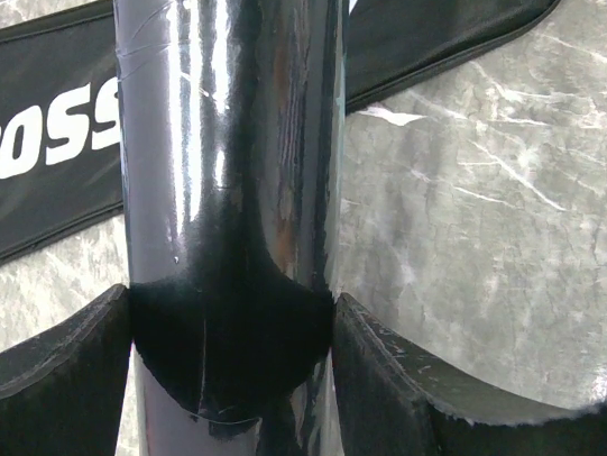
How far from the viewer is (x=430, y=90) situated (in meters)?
0.27

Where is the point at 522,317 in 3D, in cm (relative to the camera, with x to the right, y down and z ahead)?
(10.1, 4.2, 23.5)

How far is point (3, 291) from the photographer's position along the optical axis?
1.091 feet

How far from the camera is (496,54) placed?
0.26 metres

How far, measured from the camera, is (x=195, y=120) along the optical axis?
4.44 inches

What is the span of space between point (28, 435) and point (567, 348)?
0.23 m

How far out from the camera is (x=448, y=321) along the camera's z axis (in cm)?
24.4

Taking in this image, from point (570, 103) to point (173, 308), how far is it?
0.722 ft

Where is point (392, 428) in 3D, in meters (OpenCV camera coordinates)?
(0.016, 0.036, 0.087)

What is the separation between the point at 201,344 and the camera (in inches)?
4.84

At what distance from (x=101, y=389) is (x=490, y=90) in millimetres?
235

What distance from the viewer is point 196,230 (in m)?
0.12

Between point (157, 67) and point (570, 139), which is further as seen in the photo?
point (570, 139)

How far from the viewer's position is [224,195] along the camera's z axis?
0.380 ft

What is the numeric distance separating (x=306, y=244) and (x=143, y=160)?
47 mm

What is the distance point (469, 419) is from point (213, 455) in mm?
93

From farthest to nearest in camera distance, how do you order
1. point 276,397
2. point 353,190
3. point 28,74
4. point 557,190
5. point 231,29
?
point 28,74 → point 353,190 → point 557,190 → point 276,397 → point 231,29

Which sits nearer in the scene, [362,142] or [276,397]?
[276,397]

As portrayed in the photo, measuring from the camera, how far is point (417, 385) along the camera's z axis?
0.266ft

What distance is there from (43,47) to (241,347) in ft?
1.12

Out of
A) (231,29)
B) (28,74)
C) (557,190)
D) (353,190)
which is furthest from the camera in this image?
(28,74)

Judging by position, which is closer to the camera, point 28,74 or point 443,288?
point 443,288

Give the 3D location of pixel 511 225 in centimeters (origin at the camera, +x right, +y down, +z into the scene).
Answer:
(10.0, -0.1, 24.4)
